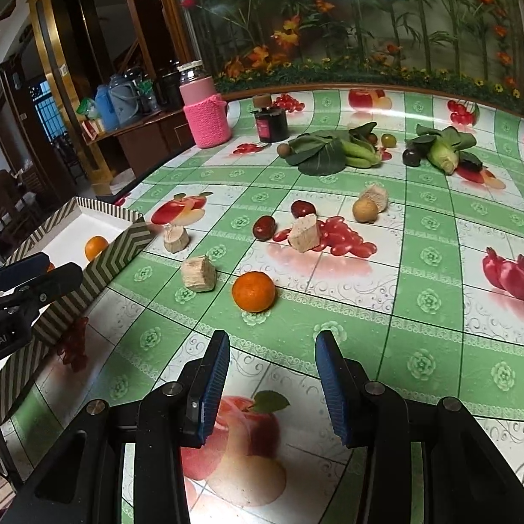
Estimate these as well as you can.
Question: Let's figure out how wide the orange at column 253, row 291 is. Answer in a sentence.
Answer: It's about 3.2 cm across.

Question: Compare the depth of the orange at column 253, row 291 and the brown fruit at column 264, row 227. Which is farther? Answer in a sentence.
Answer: The farther one is the brown fruit.

